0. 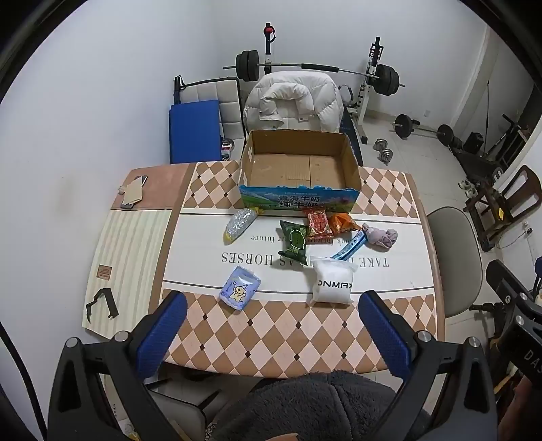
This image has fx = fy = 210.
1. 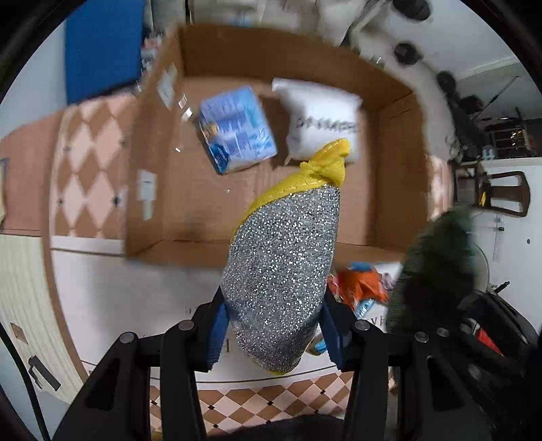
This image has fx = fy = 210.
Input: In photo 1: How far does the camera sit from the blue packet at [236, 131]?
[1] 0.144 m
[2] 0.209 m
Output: [2] 0.209 m
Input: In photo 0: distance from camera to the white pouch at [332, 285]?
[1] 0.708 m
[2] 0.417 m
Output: [2] 0.417 m
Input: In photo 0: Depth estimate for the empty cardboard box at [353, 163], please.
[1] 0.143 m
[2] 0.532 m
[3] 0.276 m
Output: [2] 0.532 m
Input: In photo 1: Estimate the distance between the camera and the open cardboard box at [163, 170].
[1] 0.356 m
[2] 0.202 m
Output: [2] 0.202 m
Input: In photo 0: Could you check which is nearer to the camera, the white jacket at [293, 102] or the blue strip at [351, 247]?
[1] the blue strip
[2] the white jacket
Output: [1] the blue strip
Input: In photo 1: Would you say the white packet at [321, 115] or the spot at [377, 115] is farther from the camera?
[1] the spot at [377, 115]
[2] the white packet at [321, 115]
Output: [1] the spot at [377, 115]
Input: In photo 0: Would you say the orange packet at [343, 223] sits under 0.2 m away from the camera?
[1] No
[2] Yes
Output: [1] No
